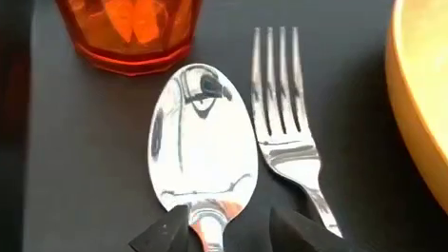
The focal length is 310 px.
does the gripper's pointing line pass within 20 millimeters of the fork
No
does the gripper's pointing line pass within 8.9 millimeters of the spoon
No
